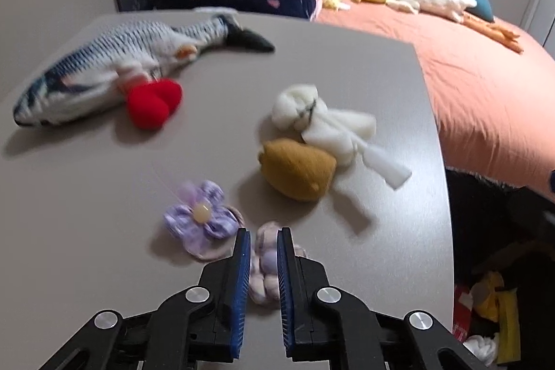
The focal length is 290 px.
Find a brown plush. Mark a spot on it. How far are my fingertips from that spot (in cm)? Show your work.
Where the fingertips would meet: at (265, 250), depth ≈ 13.1 cm
Brown plush: at (299, 170), depth ≈ 16.1 cm
Forward = object depth - fingertip depth = 16.1 - 13.1 = 3.0 cm
Right of the fingertips ≈ 1.9 cm
Down from the fingertips ≈ -3.7 cm
Distance = √(forward² + right² + down²) = √(3.0² + 1.9² + (-3.7)²) = 5.1 cm
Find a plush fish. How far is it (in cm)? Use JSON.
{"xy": [88, 82], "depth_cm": 19.9}
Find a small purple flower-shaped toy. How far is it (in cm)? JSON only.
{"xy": [199, 221], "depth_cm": 15.7}
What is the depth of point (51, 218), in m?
0.166
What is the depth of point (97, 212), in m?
0.171
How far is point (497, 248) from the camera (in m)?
0.356
